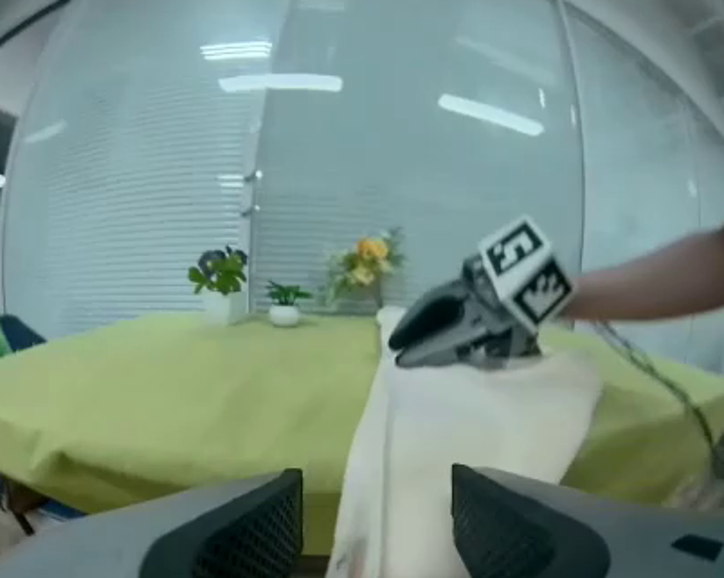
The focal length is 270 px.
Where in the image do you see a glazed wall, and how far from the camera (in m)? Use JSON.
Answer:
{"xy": [328, 164], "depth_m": 0.728}

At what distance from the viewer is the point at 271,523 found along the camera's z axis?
61 millimetres

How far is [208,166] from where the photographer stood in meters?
0.690

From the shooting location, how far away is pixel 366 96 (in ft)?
2.397

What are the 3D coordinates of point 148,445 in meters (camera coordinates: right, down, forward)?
(-0.132, 0.090, 0.124)

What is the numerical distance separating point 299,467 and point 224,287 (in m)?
0.457

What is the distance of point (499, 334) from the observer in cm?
23.0

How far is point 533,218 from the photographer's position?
78.5 cm

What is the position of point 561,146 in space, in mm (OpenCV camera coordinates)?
(676, -523, 783)

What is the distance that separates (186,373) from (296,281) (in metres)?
0.489

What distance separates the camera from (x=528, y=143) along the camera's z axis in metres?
0.774

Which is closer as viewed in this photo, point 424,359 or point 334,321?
point 424,359

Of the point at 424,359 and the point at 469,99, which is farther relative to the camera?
the point at 469,99

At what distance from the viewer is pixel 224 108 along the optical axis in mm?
690

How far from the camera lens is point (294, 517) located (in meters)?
0.073

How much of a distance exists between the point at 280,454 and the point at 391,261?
62.6 cm

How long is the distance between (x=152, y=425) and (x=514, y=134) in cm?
107.1

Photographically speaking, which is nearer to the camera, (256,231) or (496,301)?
(496,301)
